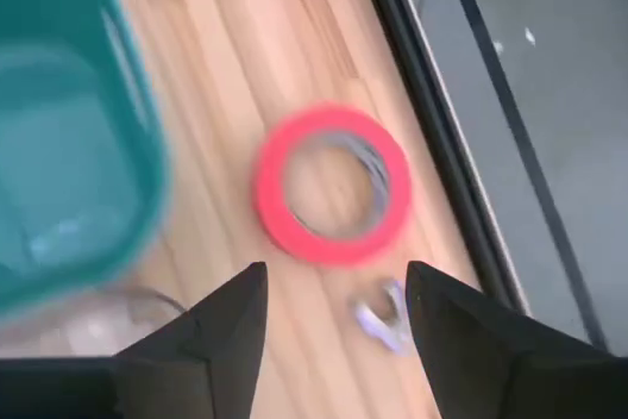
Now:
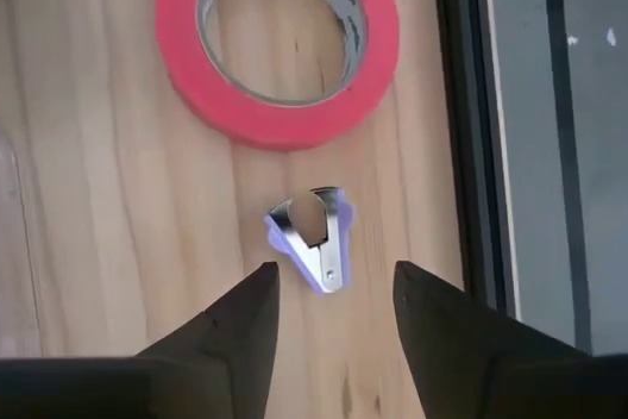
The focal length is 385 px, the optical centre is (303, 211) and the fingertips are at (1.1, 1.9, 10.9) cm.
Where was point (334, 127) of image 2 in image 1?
[384, 244]
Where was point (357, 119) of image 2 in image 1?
[395, 235]
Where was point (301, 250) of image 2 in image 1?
[384, 330]
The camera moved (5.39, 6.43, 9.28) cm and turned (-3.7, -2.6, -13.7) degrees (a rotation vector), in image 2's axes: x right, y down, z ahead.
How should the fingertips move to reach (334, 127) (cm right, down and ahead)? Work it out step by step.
In image 1: (384, 244)
Lens distortion: small
With the camera's turn undone = (384, 244) rotated by (3.7, 2.6, 13.7) degrees = (395, 240)
Disparity in y = 240 - 127 = 113 px
Pixels from centre = 240 - 211 = 29 px
Depth = (focal length * move down - pixels from centre * move ahead) / disparity = (385 * 6.43 - 29 * 9.28) / 113 = (2475.55 - 269.12) / 113 = 2206.43 / 113 = 19.5 cm
Right of the camera = (x - centre x) * depth / focal length = (334 - 303) * 19.5 / 385 = 1.6 cm
Down from the camera = (y - centre y) * depth / focal length = (127 - 211) * 19.5 / 385 = -4.3 cm
From the fingertips = (right, down, depth) - fingertips = (1.6, -4.3, 19.5) - (1.1, 1.9, 10.9) = (0.5, -6.2, 8.6) cm
Would closing now pinch that exact spot? no
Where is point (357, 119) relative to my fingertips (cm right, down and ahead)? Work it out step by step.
In image 1: (395, 235)
Lens distortion: small
With the camera's turn undone = (395, 235) rotated by (3.7, 2.6, 13.7) degrees = (408, 234)
Disparity in y = 234 - 119 = 115 px
Pixels from centre = 234 - 211 = 23 px
Depth = (focal length * move down - pixels from centre * move ahead) / disparity = (385 * 6.43 - 23 * 9.28) / 115 = (2475.55 - 213.44) / 115 = 2262.11 / 115 = 19.7 cm
Right of the camera = (x - centre x) * depth / focal length = (357 - 303) * 19.7 / 385 = 2.8 cm
Down from the camera = (y - centre y) * depth / focal length = (119 - 211) * 19.7 / 385 = -4.7 cm
From the fingertips = (right, down, depth) - fingertips = (2.8, -4.7, 19.7) - (1.1, 1.9, 10.9) = (1.7, -6.6, 8.8) cm
Would closing now pinch that exact spot? no
